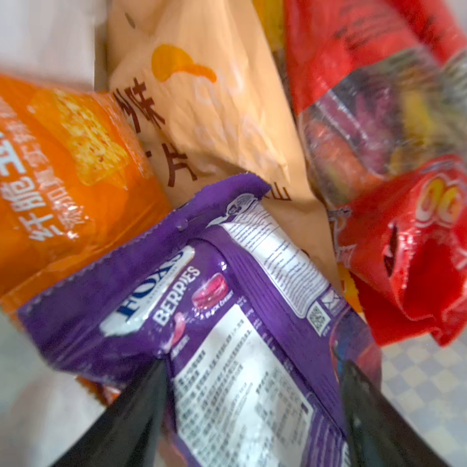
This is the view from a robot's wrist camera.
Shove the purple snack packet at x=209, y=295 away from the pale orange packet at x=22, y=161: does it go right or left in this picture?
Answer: Right.
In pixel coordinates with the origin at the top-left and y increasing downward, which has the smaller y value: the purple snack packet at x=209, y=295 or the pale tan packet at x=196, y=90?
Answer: The pale tan packet.
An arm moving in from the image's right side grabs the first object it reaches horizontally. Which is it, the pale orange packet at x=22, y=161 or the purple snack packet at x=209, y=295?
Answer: The purple snack packet.
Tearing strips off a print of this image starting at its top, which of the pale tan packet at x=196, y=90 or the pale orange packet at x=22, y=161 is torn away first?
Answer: The pale tan packet.
